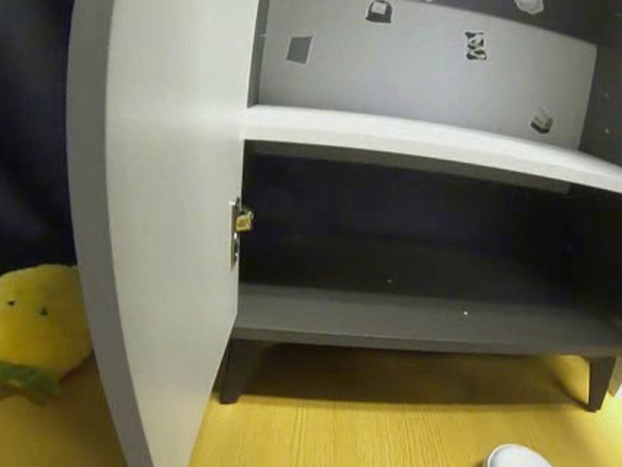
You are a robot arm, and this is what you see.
**Give the depth of pixel (61, 77) relative to the camera. [centimetres]**
67.1

**Is pixel (458, 88) nearer than 26 cm to the camera or not? (yes/no)**
no

**How far apart are pixel (337, 306) and pixel (301, 296) in real space, point to point in centimetres?**
4.2

**What's the distance between pixel (458, 88) and pixel (189, 293) in centimetres?**
53.3

**Pixel (448, 106) is how far from pixel (61, 77) in centimetres?**
62.1

**Does the gap between the lens and pixel (189, 293) exceed 40 cm? (yes/no)**
no

**Pixel (7, 361) is how far from the camera in centimetres?**
43.3

**Which has the larger depth value, pixel (337, 306) or pixel (448, 106)?**
pixel (448, 106)

